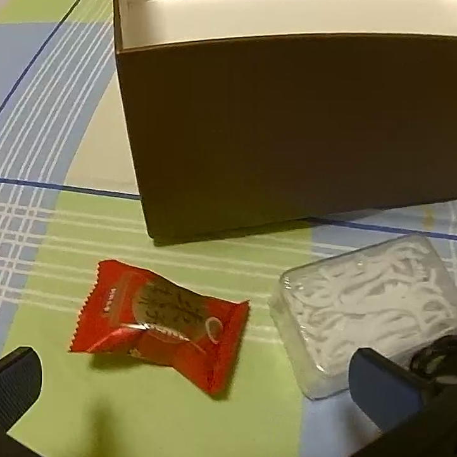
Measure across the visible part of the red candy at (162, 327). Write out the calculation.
Real size ≈ 7.2 cm
Edges: (85, 301), (238, 353)
Apparent size = √((238 − 85)² + (353 − 301)²) = 162 px
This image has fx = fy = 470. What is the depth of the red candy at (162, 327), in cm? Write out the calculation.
Distance = focal length × real size / apparent size = 470 × 7.2 / 162 = 20.9 cm
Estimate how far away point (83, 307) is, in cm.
20.7
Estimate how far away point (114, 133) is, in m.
0.290
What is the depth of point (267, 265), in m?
0.239
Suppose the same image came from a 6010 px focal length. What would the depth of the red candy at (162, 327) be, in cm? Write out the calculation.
Distance = focal length × real size / apparent size = 6010 × 7.2 / 162 = 267.1 cm
